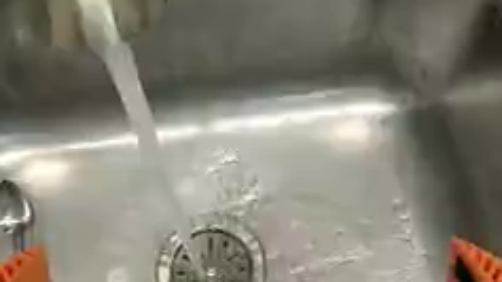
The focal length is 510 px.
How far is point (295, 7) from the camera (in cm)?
45.6
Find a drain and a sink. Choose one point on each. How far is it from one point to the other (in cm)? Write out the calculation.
Drain: at (208, 272), depth ~ 52.5 cm
Sink: at (375, 204), depth ~ 53.9 cm
Gap across the image ~ 19.0 cm
Depth gap = 53.9 - 52.5 = 1.4 cm
Distance = sqrt(gap across the image**2 + depth gap**2) = sqrt(19.0**2 + 1.4**2) = 19.1 cm
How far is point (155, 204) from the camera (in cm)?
54.6
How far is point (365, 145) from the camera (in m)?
0.56
